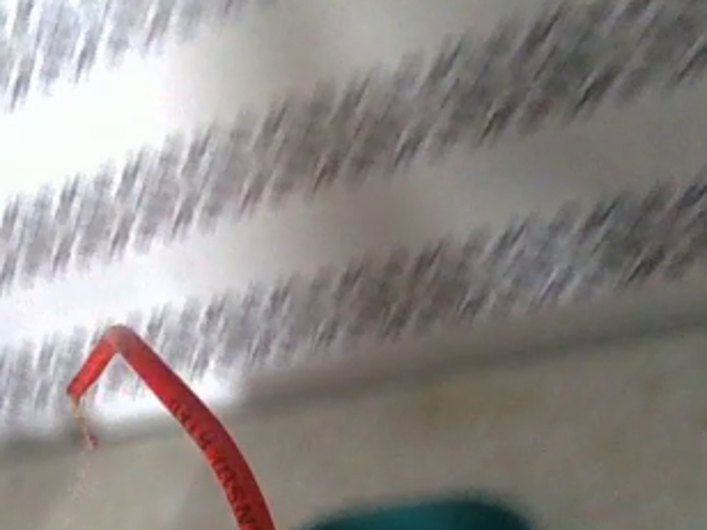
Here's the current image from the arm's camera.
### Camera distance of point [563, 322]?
66.1 centimetres.

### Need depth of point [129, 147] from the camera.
64.4 centimetres.

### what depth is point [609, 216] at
60.9 centimetres.

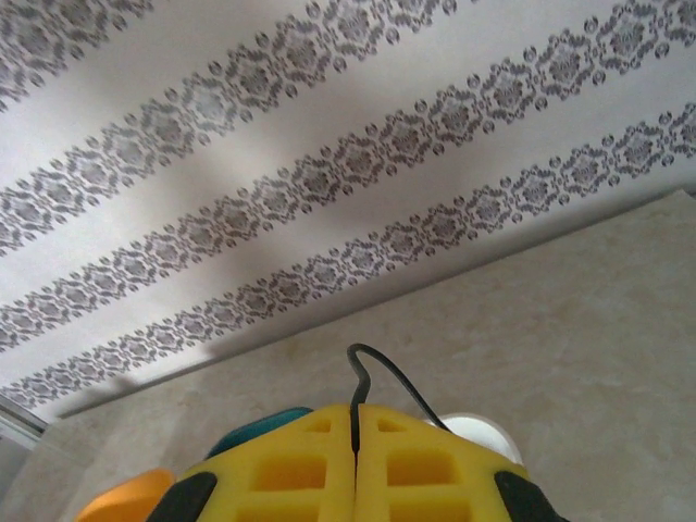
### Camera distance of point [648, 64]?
43.9 centimetres.

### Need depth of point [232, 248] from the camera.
58.9 centimetres.

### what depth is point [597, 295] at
46.3 centimetres.

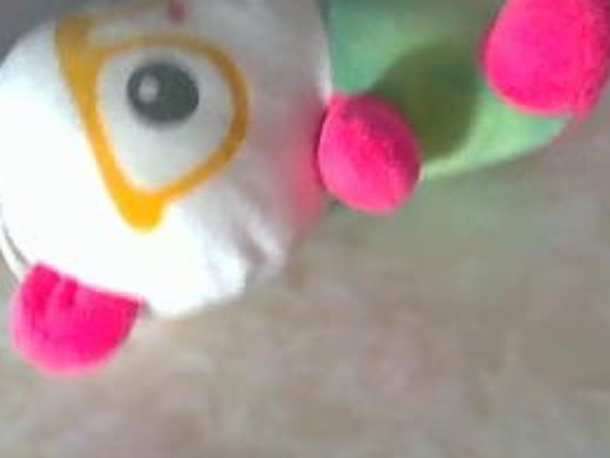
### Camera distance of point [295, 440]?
26.3 centimetres.

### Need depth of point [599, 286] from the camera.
28.1 centimetres.

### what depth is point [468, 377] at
26.8 centimetres.

